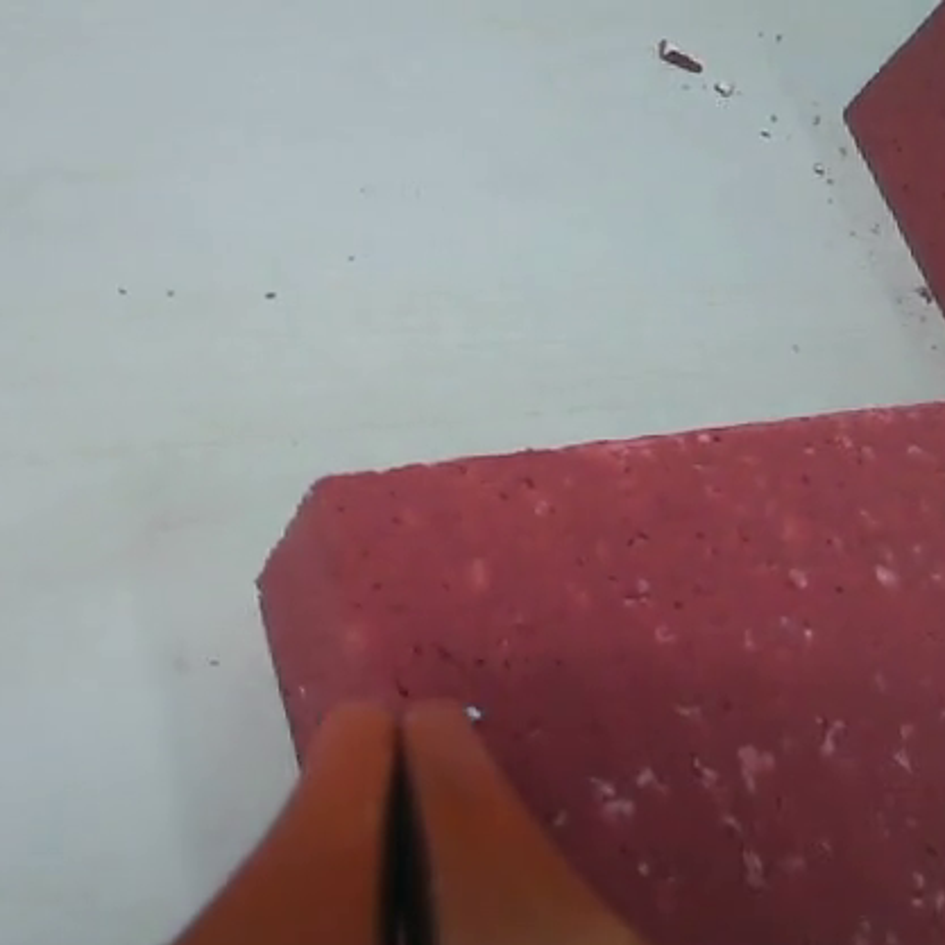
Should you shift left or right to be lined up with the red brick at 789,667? right
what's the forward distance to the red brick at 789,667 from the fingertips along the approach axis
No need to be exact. roughly 5 centimetres
